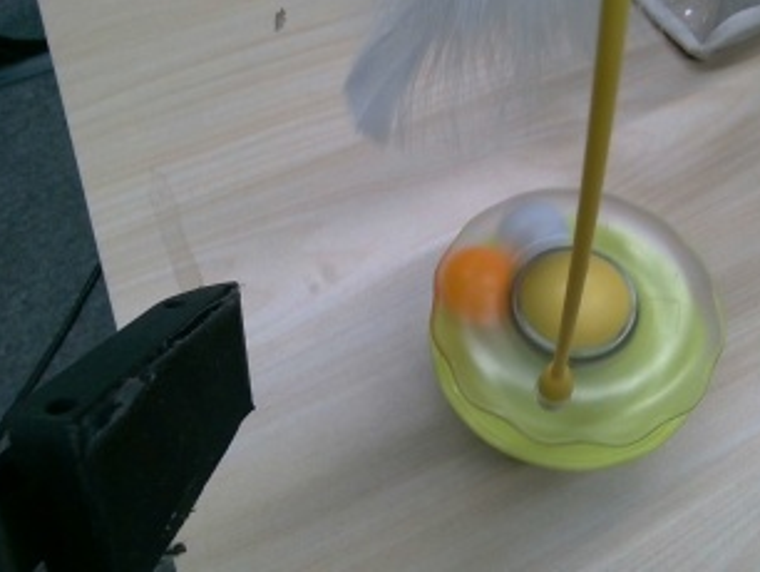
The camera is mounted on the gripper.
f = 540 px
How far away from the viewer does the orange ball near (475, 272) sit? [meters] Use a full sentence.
Looking through the camera, the orange ball near (475, 272) is about 0.162 meters away.
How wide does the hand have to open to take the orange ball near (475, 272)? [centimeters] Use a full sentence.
The real width of the orange ball near (475, 272) is roughly 2.1 centimeters.
